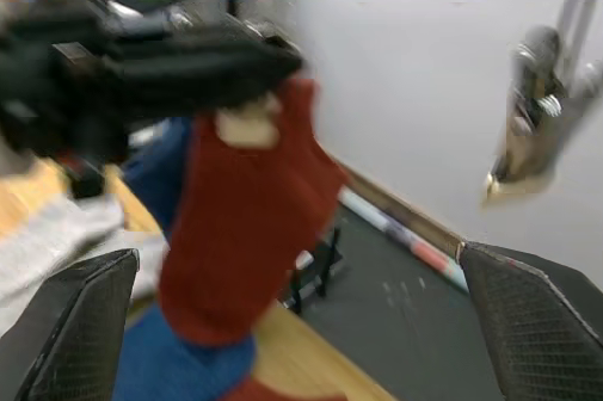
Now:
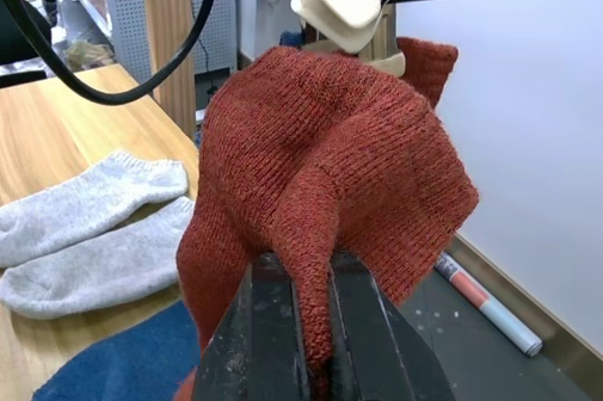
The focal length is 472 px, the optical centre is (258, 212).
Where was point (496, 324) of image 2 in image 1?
[459, 284]
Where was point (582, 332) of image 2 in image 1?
hidden
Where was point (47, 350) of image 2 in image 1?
hidden
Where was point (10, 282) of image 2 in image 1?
out of view
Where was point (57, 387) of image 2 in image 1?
out of view
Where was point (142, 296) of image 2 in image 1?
hidden
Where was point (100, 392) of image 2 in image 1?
out of view
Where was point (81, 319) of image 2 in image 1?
hidden
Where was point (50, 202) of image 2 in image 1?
out of view
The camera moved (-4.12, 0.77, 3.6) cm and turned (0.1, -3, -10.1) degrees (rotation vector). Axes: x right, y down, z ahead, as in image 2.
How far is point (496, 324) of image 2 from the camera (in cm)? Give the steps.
Match in image 1: (459, 284)
Lens distortion: small
Corrected for the turn = (459, 284) rotated by (-0.1, 3, 10.1) degrees = (472, 324)
Parallax in x = 472 − 496 = -24 px
Pixels from centre = 472 − 258 = 214 px
Depth = (focal length × move right − pixels from centre × move ahead) ÷ parallax = (472 × (-4.12) − 214 × 3.6) ÷ (-24) = (-1944.64 − 770.4) ÷ (-24) = -2715.04 ÷ (-24) = 113.1 cm
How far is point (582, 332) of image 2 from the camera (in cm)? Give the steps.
Match in image 1: hidden, so can't triangulate
Estimated depth ≈ 106.3 cm
